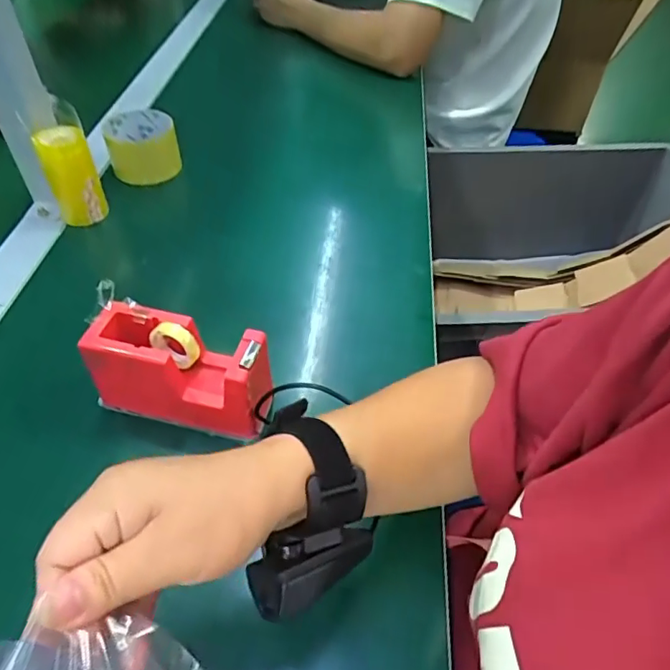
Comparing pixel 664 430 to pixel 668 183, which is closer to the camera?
pixel 664 430

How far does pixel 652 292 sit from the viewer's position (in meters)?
0.219

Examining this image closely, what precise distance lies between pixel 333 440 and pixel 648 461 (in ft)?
0.456

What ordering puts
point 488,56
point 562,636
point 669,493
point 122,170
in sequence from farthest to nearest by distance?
1. point 488,56
2. point 122,170
3. point 562,636
4. point 669,493

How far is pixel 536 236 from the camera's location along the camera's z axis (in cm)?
109.2

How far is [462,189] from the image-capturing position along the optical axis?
0.995 meters

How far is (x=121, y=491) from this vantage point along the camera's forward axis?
21.8 cm

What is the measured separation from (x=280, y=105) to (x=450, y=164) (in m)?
0.410

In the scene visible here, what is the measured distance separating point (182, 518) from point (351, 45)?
0.948 meters

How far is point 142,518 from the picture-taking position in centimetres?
21.9

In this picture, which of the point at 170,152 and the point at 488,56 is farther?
the point at 488,56

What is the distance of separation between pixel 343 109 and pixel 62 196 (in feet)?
1.921

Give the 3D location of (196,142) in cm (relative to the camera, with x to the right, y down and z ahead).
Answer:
(-33.3, -46.3, 129.4)

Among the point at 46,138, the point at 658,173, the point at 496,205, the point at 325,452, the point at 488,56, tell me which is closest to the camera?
the point at 325,452

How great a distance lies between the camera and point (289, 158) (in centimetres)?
119.9

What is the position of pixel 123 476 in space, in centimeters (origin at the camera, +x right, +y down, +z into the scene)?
(-8.8, 5.9, 22.4)

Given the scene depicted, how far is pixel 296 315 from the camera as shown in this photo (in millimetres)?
1597

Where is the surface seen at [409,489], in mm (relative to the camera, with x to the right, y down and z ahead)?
(44, 90, 314)

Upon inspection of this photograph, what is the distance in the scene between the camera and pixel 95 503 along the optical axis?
0.709 ft

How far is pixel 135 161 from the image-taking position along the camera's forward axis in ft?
2.134

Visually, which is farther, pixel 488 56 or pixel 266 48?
pixel 266 48

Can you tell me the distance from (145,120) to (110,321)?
400mm

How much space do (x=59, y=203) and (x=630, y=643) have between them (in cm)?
62.6
